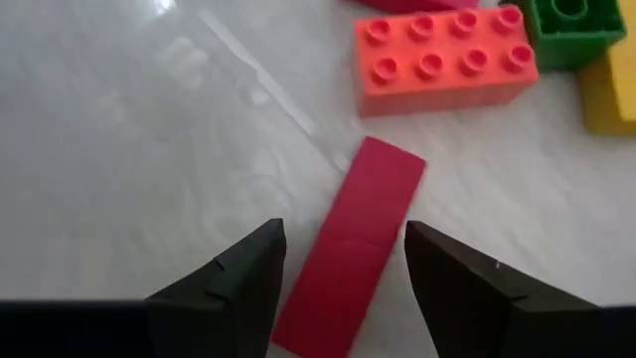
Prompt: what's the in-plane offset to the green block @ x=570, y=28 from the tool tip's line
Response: You'd go 3.4 inches to the right and 2.6 inches up.

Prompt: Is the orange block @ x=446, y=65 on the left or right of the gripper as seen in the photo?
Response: The answer is right.

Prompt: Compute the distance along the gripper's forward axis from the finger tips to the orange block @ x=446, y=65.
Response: 1.1 inches forward.

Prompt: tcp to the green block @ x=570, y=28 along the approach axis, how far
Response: About 1.5 inches.

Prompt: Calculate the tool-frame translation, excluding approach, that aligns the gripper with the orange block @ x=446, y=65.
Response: The sideways and vertical offset from the gripper's axis to the orange block @ x=446, y=65 is 1.4 inches to the right and 2.1 inches up.

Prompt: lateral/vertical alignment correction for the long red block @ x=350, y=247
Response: You'd go 0.0 inches to the right and 0.2 inches down.

